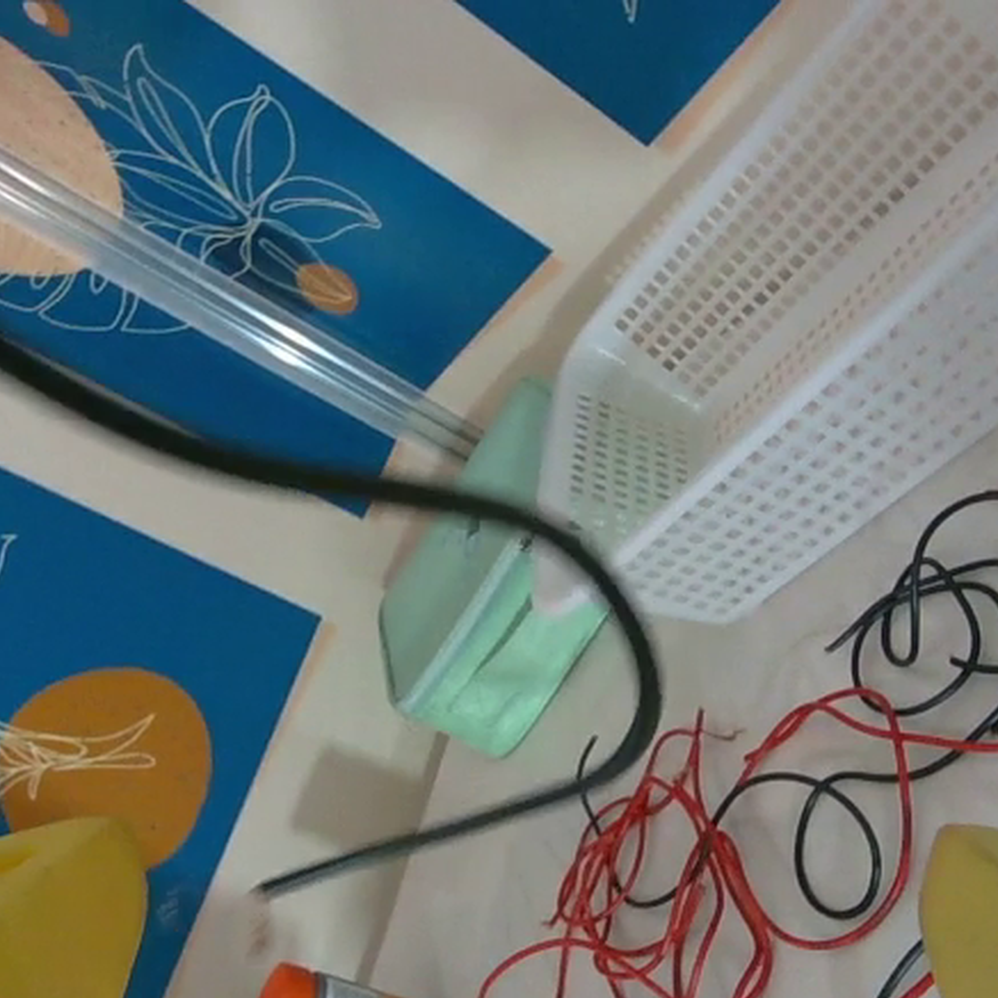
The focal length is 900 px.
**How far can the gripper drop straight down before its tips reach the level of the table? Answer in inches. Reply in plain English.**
The drop is 9.0 inches.

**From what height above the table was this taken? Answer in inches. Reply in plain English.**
The camera is at 10.8 inches.

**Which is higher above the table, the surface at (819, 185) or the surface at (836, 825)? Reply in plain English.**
The surface at (819, 185) is higher.

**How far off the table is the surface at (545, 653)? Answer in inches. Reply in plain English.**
It's 1.1 inches up.

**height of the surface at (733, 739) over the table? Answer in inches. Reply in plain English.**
It's 0.0 inches up.

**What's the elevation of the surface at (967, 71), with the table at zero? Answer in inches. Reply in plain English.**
Its height is 1.5 inches.

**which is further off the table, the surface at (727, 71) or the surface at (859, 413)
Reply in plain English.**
The surface at (727, 71) is higher.

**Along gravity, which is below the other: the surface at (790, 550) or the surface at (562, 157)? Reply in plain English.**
The surface at (790, 550) is lower.

